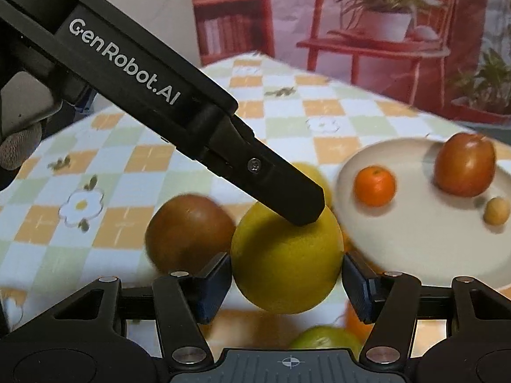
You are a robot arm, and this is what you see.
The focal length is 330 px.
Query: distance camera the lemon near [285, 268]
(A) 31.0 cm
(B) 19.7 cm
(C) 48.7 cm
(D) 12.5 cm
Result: D
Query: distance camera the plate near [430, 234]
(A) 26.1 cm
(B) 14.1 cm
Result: A
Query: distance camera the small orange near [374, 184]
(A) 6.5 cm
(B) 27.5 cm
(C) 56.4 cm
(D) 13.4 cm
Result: B
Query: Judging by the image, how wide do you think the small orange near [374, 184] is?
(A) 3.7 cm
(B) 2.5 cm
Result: A
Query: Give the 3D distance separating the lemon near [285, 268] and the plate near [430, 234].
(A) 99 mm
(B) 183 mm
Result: B
